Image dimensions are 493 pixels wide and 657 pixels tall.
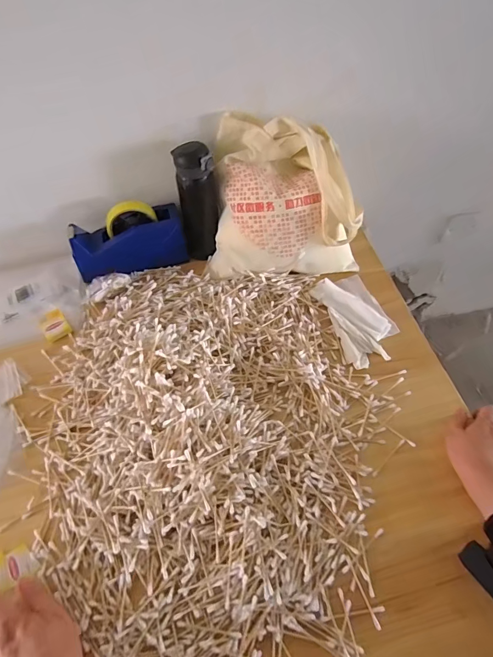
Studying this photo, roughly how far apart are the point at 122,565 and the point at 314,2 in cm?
122.5

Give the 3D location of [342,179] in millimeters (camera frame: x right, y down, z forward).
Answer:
(161, -251, 626)

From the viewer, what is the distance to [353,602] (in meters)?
0.42

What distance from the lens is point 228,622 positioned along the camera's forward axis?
0.41 metres

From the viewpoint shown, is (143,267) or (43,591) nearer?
(43,591)

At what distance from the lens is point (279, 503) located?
0.48m

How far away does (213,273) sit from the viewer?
710 mm

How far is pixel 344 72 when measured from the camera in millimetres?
996

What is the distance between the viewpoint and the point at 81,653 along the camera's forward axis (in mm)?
387

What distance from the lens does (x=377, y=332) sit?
63.0cm

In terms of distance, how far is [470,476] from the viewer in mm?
467

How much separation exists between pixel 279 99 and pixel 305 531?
1.15 meters

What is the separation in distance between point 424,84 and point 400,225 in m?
0.38

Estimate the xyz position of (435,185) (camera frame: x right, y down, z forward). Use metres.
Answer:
(0.522, -0.397, 1.032)

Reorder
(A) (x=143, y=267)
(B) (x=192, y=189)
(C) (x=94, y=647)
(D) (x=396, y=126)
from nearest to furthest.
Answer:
(C) (x=94, y=647) → (B) (x=192, y=189) → (A) (x=143, y=267) → (D) (x=396, y=126)

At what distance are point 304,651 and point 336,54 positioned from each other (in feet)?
3.99

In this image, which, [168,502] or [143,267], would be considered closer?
[168,502]

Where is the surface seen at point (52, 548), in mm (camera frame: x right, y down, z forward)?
(-237, 269, 455)

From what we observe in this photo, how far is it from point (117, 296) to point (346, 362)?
41.4 centimetres

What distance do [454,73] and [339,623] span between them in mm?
1078

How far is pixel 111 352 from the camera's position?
0.59m

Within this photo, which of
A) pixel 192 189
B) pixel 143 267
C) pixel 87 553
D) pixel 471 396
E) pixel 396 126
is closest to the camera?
pixel 87 553

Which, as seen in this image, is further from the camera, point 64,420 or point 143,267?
point 143,267
